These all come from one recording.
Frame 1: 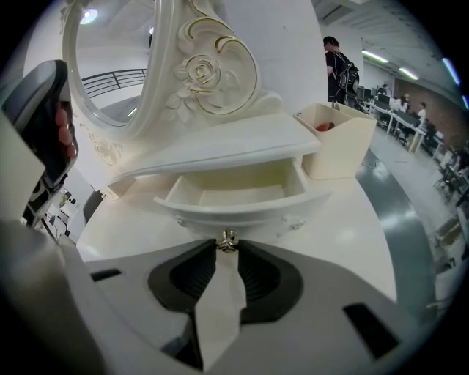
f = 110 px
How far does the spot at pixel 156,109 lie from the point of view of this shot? The spot at pixel 156,109 is at a depth of 182 mm.
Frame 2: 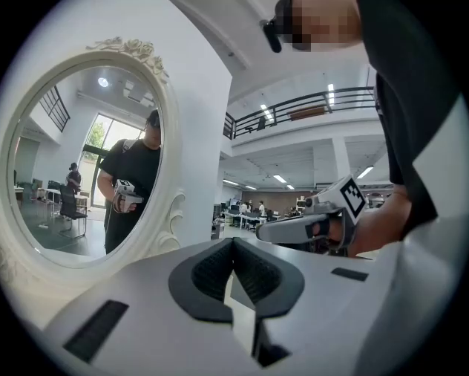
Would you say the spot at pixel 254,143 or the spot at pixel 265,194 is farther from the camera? Of the spot at pixel 254,143 and the spot at pixel 265,194, the one farther from the camera is the spot at pixel 265,194.
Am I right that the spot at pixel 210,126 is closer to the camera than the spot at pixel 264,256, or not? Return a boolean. false
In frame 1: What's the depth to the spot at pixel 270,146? The camera sees the spot at pixel 270,146 at a depth of 97 mm.
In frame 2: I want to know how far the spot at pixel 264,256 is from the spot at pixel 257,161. The 3D distance between the spot at pixel 264,256 and the spot at pixel 257,161 comes to 3886 mm.
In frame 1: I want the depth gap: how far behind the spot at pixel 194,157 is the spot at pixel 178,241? Along the viewing axis, the spot at pixel 178,241 lies beyond the spot at pixel 194,157 by 35 mm.
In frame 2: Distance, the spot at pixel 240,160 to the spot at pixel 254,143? distance from the spot at pixel 240,160 to the spot at pixel 254,143 is roughly 935 mm
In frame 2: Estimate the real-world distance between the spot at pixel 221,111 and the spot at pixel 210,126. The spot at pixel 210,126 lies at a distance from the spot at pixel 221,111 of about 160 mm.
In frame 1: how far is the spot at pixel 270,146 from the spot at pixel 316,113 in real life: The distance from the spot at pixel 316,113 to the spot at pixel 270,146 is 200 mm.
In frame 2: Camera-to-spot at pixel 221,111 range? The spot at pixel 221,111 has a depth from the camera of 534 mm.
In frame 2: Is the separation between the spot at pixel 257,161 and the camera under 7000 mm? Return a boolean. true
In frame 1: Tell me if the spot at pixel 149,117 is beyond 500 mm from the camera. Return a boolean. false
